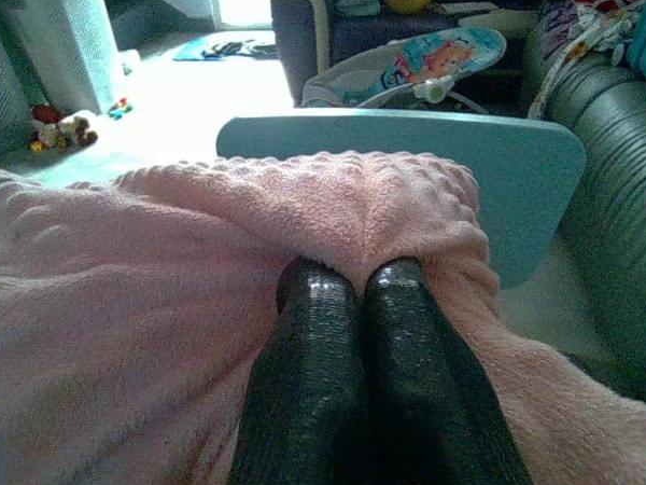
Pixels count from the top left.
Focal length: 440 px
Taking the point at (476, 379) as the reference, how far behind it is the point at (566, 142) in depth, in metres?
0.356 meters.

Is the point at (436, 94) more distant from the camera than 0.72 meters? Return a boolean.
True

How far is the point at (374, 100) from the point at (476, 379), in metres?
1.275 meters.

depth of the point at (374, 100)
In metres, please.
1.260 meters.

